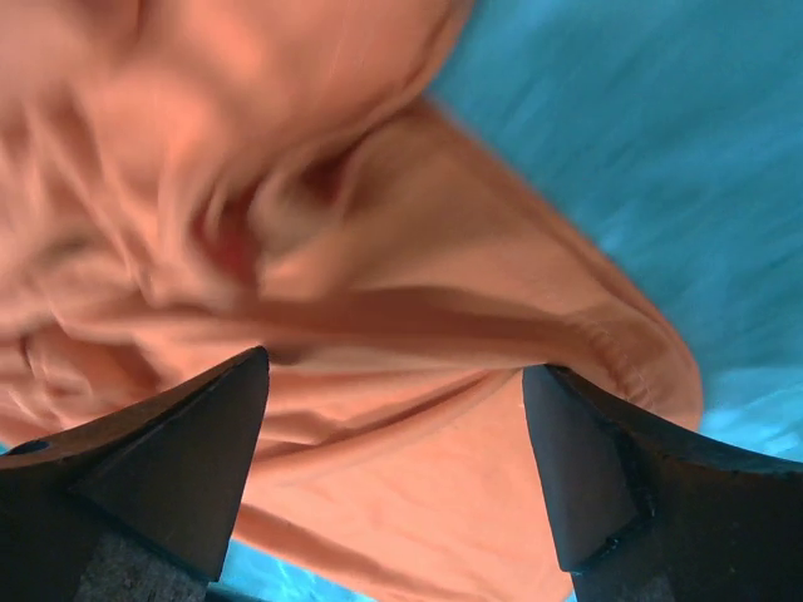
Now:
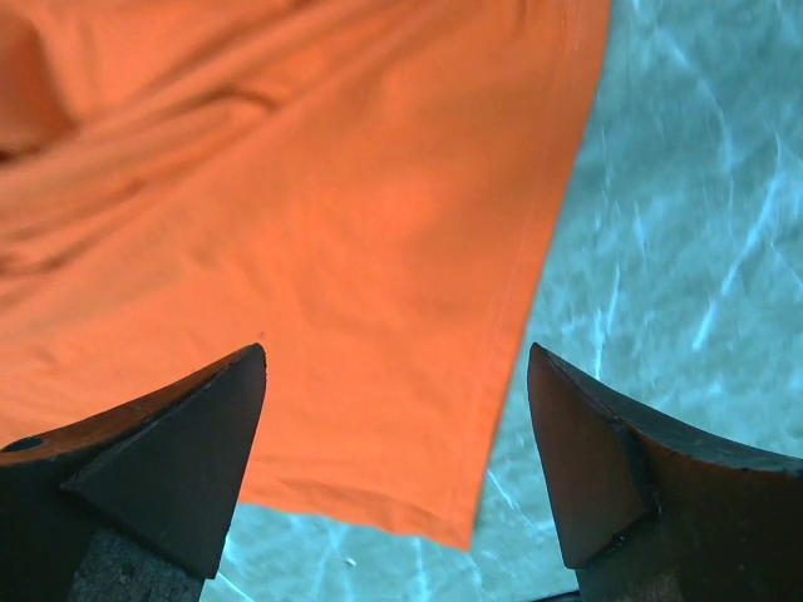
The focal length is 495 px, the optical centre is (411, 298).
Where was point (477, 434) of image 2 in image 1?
out of view
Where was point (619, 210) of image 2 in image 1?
out of view
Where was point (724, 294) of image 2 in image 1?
out of view
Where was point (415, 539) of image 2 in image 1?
out of view
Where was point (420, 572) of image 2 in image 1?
out of view
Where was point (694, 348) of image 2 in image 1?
out of view
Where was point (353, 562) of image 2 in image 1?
out of view
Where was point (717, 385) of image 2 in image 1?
out of view
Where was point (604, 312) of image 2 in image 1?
out of view
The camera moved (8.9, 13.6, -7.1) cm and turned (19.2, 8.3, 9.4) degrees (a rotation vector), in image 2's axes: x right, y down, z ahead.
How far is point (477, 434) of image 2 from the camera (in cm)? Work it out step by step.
Same point in image 1: out of view, so can't triangulate
Depth ≈ 26.2 cm
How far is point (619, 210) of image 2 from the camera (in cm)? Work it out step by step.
Same point in image 1: out of view, so can't triangulate
Depth ≈ 20.8 cm
